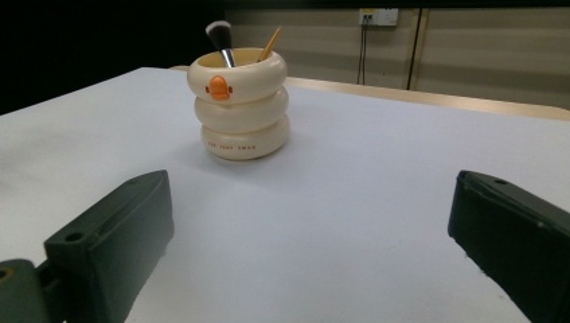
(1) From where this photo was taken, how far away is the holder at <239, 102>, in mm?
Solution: 276 mm
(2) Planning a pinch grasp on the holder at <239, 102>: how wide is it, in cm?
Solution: 9.5 cm
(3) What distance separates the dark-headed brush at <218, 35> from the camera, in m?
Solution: 0.315 m
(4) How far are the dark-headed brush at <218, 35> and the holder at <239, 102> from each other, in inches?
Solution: 3.7 in
